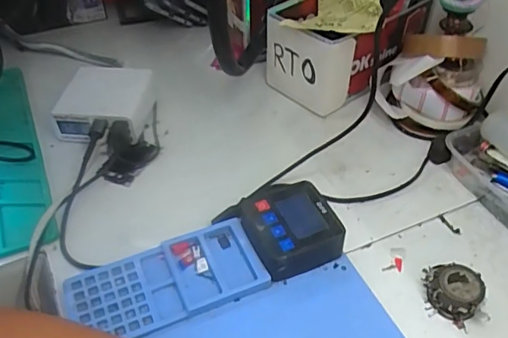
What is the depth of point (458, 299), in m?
0.373
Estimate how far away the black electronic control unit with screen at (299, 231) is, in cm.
41.0
